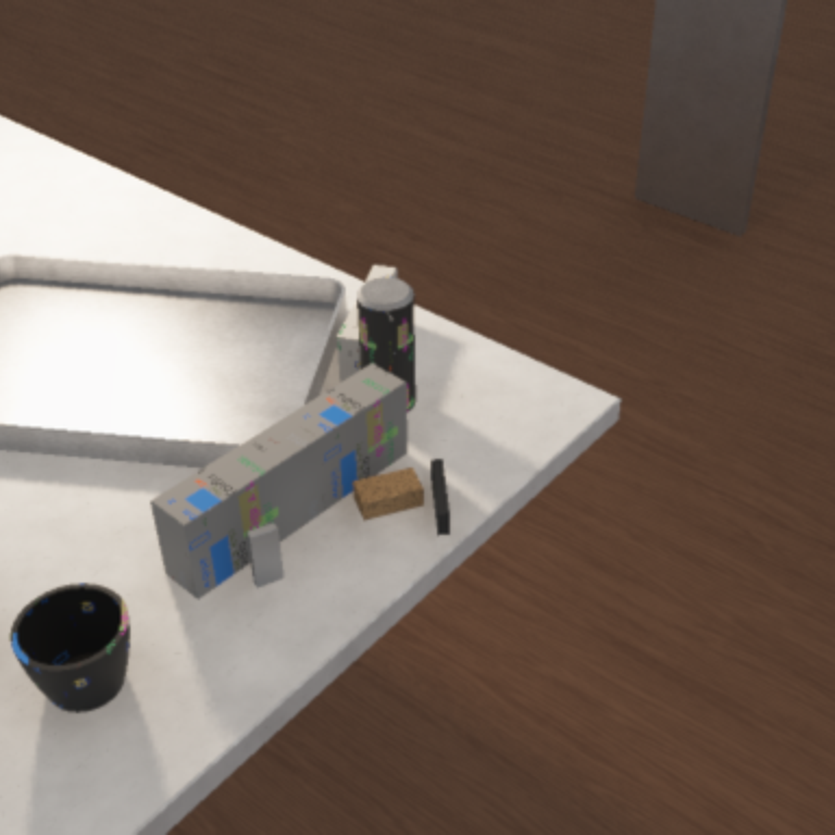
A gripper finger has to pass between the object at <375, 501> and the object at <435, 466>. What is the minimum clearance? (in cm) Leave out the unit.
0.9
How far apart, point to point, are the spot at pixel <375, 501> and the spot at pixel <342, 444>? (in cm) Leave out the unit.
5.7
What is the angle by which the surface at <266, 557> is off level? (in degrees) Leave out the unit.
90
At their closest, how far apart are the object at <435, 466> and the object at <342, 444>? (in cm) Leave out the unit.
4.2
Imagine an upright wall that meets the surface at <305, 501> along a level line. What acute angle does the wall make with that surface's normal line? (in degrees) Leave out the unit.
90
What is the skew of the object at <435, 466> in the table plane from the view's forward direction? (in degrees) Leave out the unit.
3
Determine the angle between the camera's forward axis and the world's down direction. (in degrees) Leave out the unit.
51
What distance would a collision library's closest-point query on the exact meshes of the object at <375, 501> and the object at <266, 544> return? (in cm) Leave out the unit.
9.1
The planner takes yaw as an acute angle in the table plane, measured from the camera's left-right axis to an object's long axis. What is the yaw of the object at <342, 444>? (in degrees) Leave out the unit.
47
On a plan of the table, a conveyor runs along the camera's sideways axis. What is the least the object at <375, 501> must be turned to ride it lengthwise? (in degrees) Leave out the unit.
19
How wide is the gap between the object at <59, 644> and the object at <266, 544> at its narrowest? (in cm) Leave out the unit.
11.1
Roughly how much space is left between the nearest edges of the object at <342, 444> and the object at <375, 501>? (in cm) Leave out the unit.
0.7
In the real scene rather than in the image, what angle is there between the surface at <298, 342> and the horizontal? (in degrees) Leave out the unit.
0
